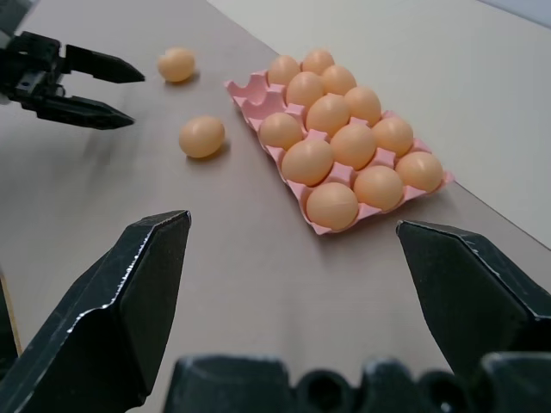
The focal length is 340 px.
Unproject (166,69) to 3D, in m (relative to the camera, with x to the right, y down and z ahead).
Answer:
(-0.128, -0.168, 0.411)

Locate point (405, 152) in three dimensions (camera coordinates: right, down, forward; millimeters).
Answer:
(122, -49, 306)

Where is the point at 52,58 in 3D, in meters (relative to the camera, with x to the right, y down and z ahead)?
(-0.206, -0.140, 0.314)

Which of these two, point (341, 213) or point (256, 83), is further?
point (256, 83)

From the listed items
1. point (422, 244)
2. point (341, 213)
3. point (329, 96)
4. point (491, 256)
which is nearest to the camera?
point (491, 256)

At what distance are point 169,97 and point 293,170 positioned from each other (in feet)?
0.764

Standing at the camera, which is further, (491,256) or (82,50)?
(82,50)

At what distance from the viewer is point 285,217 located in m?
0.305

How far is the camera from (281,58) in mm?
392

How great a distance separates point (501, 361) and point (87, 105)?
365 mm

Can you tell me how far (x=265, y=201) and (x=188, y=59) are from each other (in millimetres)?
226

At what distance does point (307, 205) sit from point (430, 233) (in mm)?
188

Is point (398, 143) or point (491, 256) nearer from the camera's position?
point (491, 256)

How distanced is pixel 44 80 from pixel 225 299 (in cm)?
26.4

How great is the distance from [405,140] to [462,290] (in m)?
0.254

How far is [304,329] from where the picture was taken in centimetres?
23.4

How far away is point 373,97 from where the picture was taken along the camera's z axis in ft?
1.102

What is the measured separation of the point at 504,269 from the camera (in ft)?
0.214

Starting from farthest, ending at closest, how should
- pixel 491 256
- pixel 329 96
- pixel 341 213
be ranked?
pixel 329 96, pixel 341 213, pixel 491 256

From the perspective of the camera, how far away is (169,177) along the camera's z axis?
1.107ft

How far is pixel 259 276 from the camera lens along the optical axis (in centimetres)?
26.4

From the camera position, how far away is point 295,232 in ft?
0.964

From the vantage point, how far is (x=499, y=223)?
0.288m
